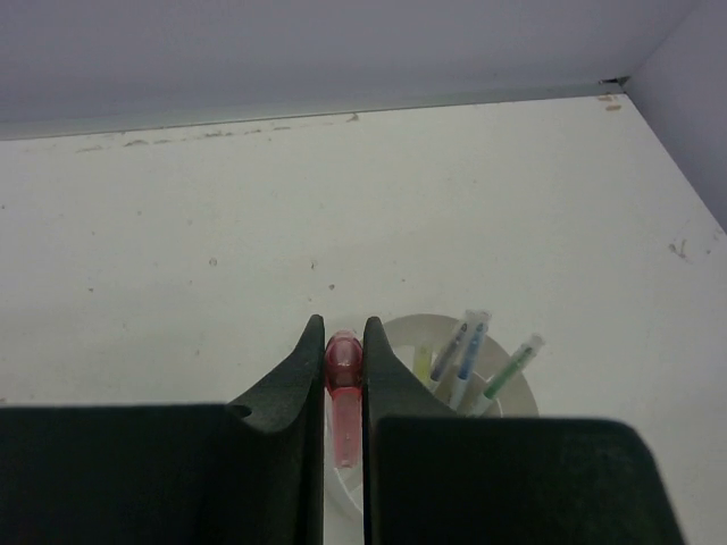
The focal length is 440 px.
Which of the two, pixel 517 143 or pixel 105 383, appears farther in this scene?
pixel 517 143

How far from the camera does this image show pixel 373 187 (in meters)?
0.476

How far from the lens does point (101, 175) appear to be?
0.410 meters

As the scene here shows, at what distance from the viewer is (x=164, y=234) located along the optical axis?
399 mm

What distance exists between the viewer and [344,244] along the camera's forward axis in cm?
43.7

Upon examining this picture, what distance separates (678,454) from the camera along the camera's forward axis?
1.27 inches

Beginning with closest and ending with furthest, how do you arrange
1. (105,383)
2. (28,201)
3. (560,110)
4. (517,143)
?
(105,383), (28,201), (517,143), (560,110)

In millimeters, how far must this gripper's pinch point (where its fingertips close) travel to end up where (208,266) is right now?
284

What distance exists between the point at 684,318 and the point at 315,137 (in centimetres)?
46.2

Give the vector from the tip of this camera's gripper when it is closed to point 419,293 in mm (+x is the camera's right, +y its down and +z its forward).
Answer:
(56, -7, 283)

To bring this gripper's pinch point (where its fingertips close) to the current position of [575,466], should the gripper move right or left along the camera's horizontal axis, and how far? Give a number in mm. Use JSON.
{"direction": "right", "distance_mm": 23}

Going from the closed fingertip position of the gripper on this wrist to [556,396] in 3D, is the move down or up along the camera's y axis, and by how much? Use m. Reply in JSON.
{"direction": "down", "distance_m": 0.090}

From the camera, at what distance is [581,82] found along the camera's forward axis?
66.6 centimetres

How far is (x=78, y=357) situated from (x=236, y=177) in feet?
0.698

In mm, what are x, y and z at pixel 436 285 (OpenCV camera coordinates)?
(66, 10, 440)

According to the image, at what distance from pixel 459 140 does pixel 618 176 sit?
0.735 ft

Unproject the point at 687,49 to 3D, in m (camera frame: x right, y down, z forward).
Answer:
(0.452, -0.323, 0.624)

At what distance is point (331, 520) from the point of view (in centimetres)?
32.8

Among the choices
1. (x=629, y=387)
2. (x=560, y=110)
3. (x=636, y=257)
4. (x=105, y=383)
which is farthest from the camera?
(x=560, y=110)

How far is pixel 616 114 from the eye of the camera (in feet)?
2.102

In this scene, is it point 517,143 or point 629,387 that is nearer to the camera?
point 629,387

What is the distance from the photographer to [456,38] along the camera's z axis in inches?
20.30

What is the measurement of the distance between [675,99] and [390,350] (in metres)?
0.751

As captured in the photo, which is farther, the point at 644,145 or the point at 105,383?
the point at 644,145

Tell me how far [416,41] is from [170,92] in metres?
0.275

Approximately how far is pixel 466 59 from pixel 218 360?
46.1 centimetres

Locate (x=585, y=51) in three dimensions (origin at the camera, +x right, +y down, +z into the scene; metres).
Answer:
(0.301, -0.314, 0.612)
